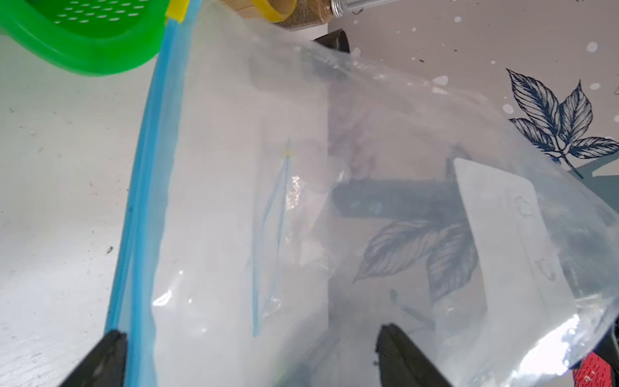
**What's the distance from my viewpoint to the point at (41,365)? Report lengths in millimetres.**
218

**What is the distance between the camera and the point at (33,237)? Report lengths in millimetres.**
205

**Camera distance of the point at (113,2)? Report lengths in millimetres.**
188

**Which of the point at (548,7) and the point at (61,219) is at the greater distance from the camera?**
point at (548,7)

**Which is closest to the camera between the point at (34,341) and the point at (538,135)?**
point at (34,341)

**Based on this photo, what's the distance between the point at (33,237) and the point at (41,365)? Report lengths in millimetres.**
81

